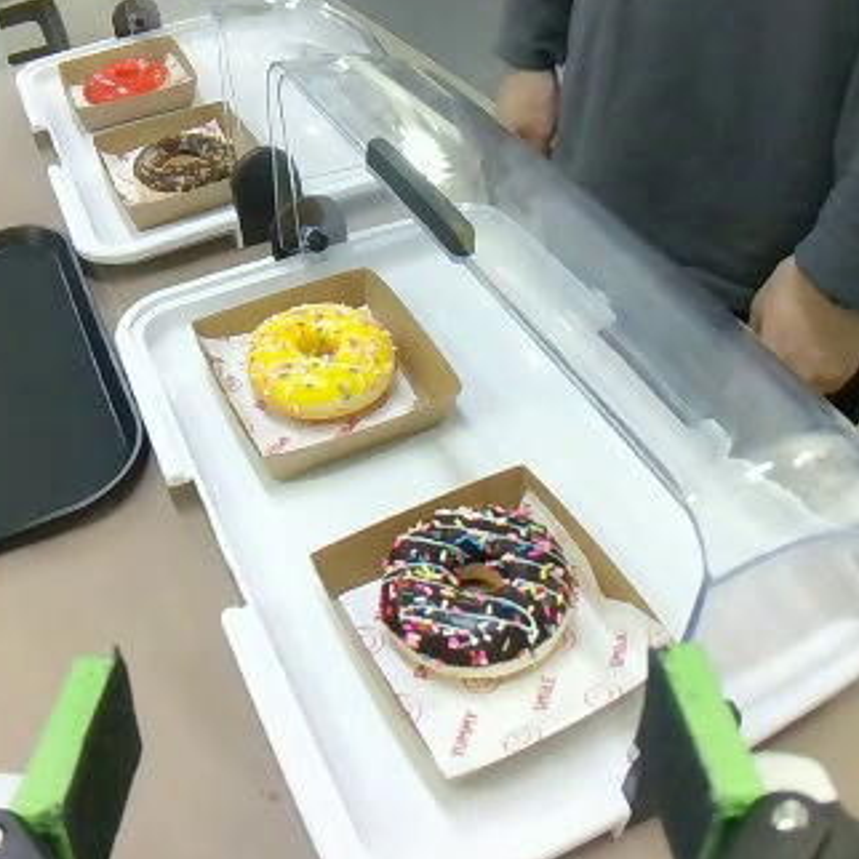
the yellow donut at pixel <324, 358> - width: 89 mm.
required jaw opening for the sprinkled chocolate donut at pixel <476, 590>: 91 mm.
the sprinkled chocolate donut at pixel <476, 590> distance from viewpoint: 445 mm.
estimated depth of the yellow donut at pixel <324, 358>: 590 mm.
